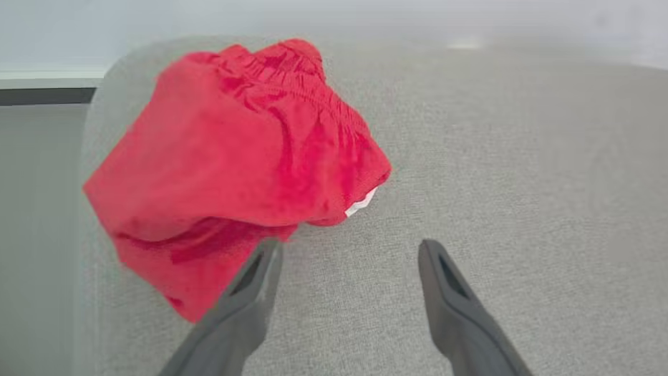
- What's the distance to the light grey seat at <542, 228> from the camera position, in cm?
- It's about 25.3cm away.
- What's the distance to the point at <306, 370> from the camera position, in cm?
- It's about 19.8cm away.
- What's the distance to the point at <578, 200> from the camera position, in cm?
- It's about 27.0cm away.
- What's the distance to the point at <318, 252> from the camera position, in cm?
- It's about 23.2cm away.
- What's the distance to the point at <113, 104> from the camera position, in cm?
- It's about 26.2cm away.
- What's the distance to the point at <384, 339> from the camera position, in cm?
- It's about 20.8cm away.
